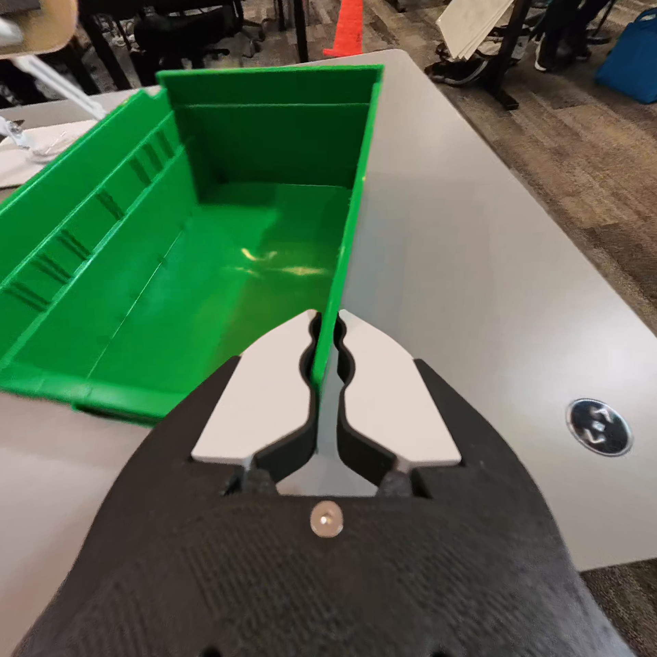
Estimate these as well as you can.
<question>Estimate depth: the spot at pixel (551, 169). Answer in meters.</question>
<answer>1.424 m</answer>
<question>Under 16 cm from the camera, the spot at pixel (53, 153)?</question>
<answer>no</answer>
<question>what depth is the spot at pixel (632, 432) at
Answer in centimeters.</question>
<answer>16.9 cm</answer>
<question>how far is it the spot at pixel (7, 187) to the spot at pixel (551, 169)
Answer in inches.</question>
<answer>78.8 in</answer>
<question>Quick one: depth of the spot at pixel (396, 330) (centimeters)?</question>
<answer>21.9 cm</answer>
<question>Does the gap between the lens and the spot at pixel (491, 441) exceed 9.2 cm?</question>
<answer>no</answer>
